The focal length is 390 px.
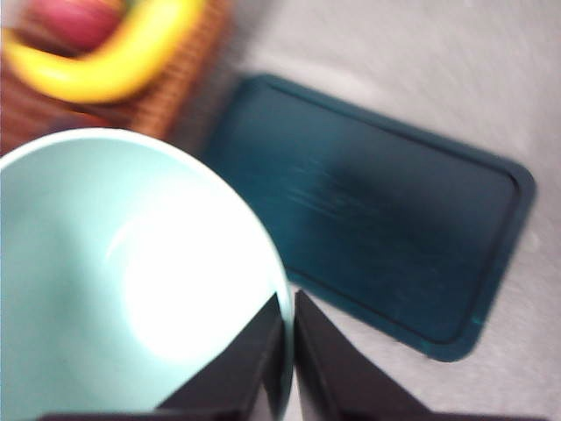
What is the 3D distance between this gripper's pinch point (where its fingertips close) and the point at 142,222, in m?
0.072

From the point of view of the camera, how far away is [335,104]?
0.346 metres

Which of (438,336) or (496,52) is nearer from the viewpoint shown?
(438,336)

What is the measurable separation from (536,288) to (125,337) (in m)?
0.277

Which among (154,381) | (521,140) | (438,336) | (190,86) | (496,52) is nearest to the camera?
(154,381)

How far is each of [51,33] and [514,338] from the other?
472 mm

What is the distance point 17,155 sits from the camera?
4.62 inches

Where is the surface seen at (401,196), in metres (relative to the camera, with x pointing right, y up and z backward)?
(0.091, 0.011, -0.319)

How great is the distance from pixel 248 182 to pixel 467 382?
22.9cm

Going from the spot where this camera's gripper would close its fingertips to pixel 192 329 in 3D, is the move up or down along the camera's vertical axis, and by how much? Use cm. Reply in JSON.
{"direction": "down", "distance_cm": 1.9}

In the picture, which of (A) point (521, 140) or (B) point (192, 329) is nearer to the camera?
(B) point (192, 329)

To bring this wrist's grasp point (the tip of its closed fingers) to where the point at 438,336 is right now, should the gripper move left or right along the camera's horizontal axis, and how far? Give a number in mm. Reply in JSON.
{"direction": "right", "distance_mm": 109}

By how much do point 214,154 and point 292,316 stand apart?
27.7cm

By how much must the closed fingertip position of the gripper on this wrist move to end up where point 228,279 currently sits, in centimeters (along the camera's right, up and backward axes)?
(-2.4, 0.3, -2.9)

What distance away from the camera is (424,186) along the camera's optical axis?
12.46 inches

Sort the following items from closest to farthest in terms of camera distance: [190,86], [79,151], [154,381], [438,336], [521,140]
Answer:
[79,151] < [154,381] < [438,336] < [521,140] < [190,86]

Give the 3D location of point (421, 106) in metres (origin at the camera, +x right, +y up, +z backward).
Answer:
(0.113, 0.087, -0.335)

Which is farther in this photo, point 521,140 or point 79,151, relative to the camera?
point 521,140

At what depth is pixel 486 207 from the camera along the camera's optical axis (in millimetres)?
303

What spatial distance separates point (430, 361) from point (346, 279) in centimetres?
8.4

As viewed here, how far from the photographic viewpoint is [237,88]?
1.213 ft

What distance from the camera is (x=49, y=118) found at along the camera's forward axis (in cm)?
40.1

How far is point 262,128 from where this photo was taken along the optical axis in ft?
1.172

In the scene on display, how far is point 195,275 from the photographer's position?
0.521ft

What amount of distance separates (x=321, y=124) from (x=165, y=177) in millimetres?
230

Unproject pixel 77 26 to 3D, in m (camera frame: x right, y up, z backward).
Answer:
(-0.186, 0.162, -0.352)

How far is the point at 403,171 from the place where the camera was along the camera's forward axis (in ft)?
1.059
